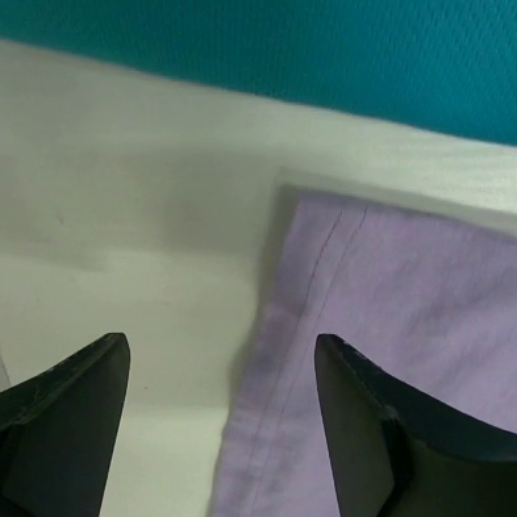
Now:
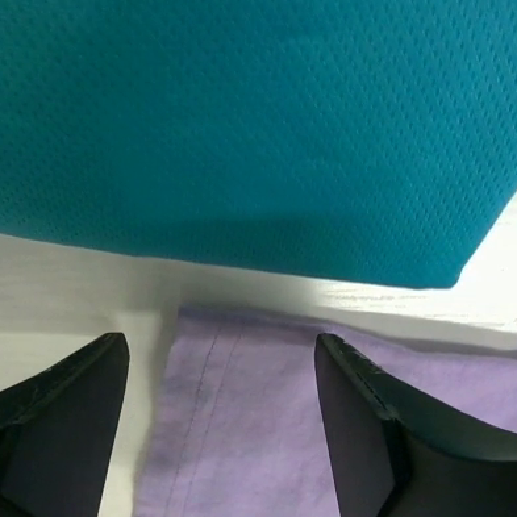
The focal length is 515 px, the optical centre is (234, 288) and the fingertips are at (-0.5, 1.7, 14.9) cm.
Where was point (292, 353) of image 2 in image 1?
[412, 251]
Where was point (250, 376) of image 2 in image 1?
[364, 275]
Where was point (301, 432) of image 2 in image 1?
[411, 343]
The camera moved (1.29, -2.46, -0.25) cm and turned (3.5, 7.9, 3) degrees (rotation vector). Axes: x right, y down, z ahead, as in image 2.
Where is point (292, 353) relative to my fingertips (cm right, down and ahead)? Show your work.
Same point in image 1: (412, 251)
Lens distortion: small
Without the rotation = (412, 251) rotated by (-3.5, -7.9, -3) degrees = (334, 276)
Parallax in y = 276 − 353 = -77 px
Pixels from centre = 276 − 288 = -12 px
Depth = (focal length × move down − pixels from centre × move ahead) / parallax = (515 × (-2.46) − (-12) × (-0.25)) / (-77) = (-1266.9 − 3) / (-77) = -1269.9 / (-77) = 16.5 cm
Right of the camera = (x − centre x) × depth / focal length = (292 − 234) × 16.5 / 515 = 1.9 cm
Down from the camera = (y − centre y) × depth / focal length = (353 − 288) × 16.5 / 515 = 2.1 cm
Offset = (right, down, depth) − fingertips = (1.9, 2.1, 16.5) − (-0.5, 1.7, 14.9) = (2.4, 0.4, 1.6) cm
Would closing now pinch that exact spot? maybe
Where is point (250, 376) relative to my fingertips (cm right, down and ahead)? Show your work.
Same point in image 1: (364, 275)
Lens distortion: small
Without the rotation = (364, 275) rotated by (-3.5, -7.9, -3) degrees = (291, 302)
Parallax in y = 302 − 376 = -74 px
Pixels from centre = 302 − 288 = 14 px
Depth = (focal length × move down − pixels from centre × move ahead) / parallax = (515 × (-2.46) − 14 × (-0.25)) / (-74) = (-1266.9 − (-3.5)) / (-74) = -1263.4 / (-74) = 17.1 cm
Right of the camera = (x − centre x) × depth / focal length = (250 − 234) × 17.1 / 515 = 0.5 cm
Down from the camera = (y − centre y) × depth / focal length = (376 − 288) × 17.1 / 515 = 2.9 cm
Offset = (right, down, depth) − fingertips = (0.5, 2.9, 17.1) − (-0.5, 1.7, 14.9) = (1.0, 1.2, 2.2) cm
Would closing now pinch that exact spot? no
